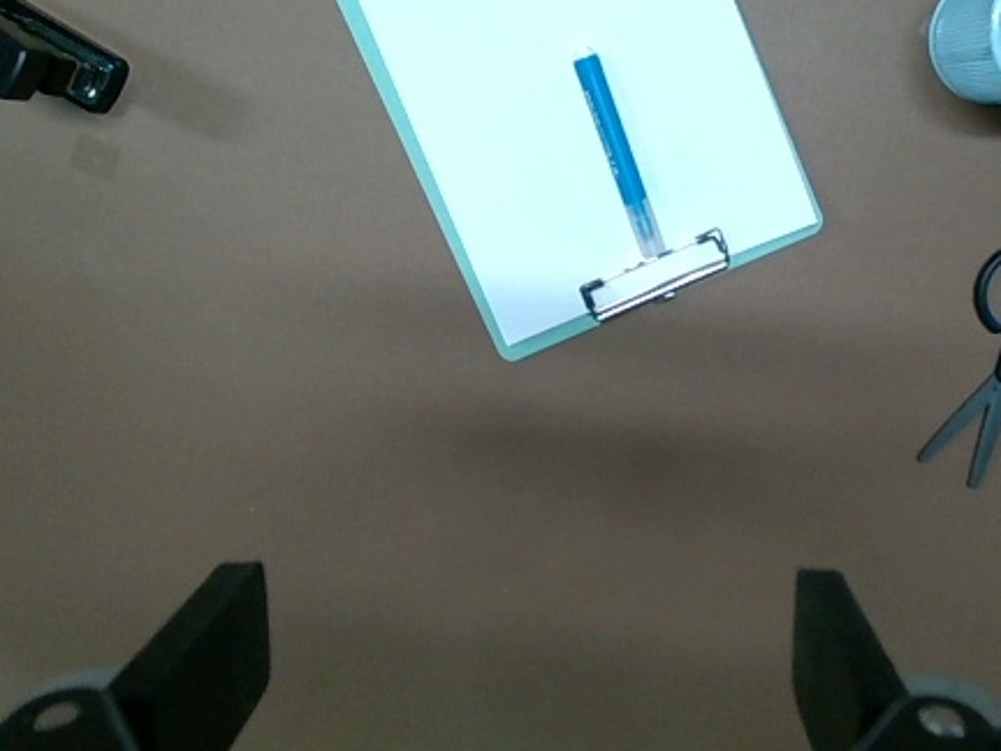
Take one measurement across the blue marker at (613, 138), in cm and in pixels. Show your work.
True size ≈ 12.9 cm
Edges: (584, 56), (654, 255)
Apparent size = √((654 − 584)² + (255 − 56)²) = 211 px
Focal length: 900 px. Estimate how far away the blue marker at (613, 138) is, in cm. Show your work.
Depth = focal length × true size / apparent size = 900 × 12.9 / 211 = 55.0 cm
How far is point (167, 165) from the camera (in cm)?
56.4
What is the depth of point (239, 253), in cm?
57.1
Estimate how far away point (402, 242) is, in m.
0.568
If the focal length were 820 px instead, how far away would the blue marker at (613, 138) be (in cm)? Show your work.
Depth = focal length × true size / apparent size = 820 × 12.9 / 211 = 50.1 cm
